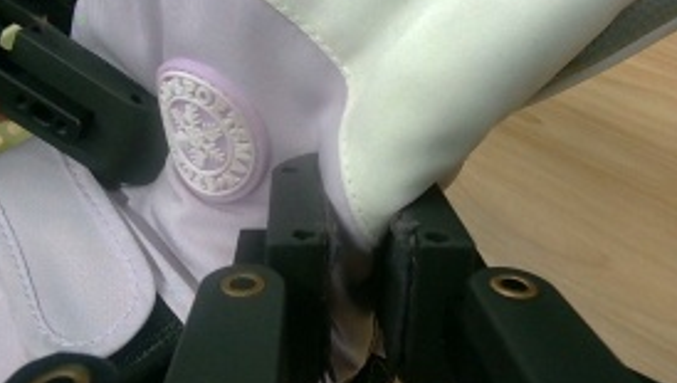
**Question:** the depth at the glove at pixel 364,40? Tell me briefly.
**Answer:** Estimated at 8.7 cm.

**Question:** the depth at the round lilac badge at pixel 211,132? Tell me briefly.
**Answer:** Estimated at 10.1 cm.

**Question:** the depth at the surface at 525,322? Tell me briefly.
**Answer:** Estimated at 6.7 cm.

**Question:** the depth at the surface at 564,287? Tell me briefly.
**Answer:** Estimated at 25.6 cm.

